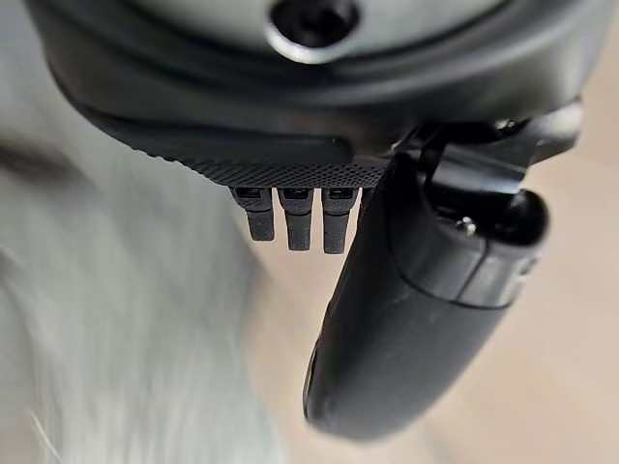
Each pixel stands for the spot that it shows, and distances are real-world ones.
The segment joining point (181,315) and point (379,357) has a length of 91 cm.
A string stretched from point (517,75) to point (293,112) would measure 4 cm.
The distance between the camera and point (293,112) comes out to 5 cm.
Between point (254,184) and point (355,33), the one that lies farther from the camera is point (254,184).
